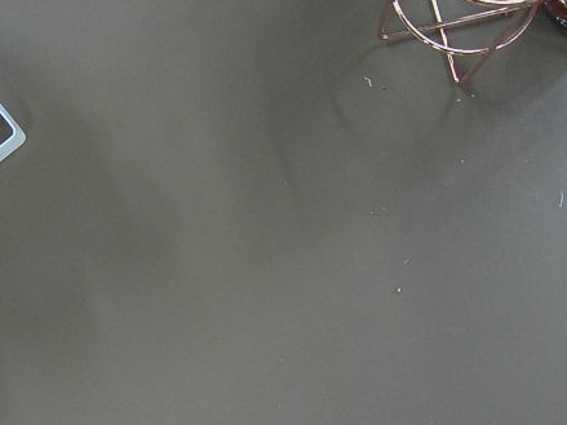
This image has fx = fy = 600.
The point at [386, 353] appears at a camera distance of 38 cm.
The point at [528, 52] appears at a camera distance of 40 cm.
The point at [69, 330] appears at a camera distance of 38 cm.
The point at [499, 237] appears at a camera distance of 39 cm.
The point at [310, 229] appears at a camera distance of 39 cm.
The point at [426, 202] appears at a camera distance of 39 cm.
